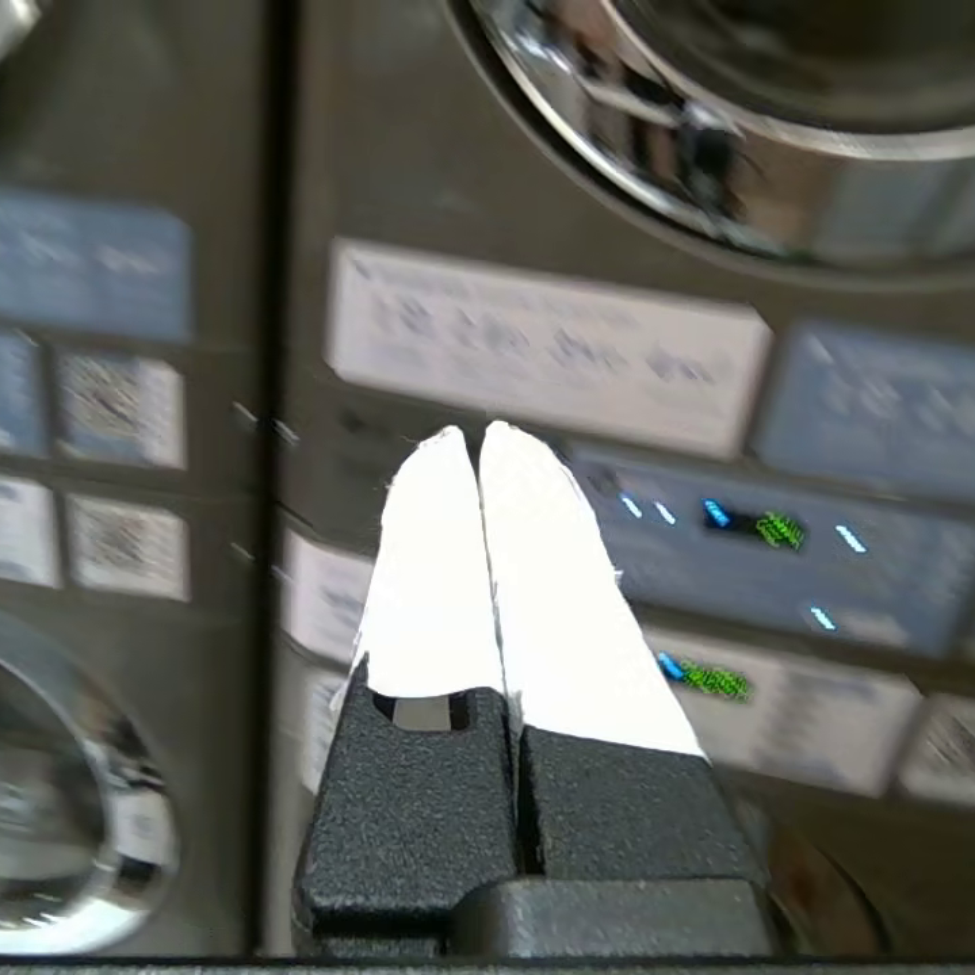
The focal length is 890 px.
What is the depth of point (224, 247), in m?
0.648
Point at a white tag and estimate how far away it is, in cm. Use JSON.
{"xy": [607, 360], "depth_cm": 56.7}
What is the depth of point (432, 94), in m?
0.527
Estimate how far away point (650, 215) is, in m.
0.518
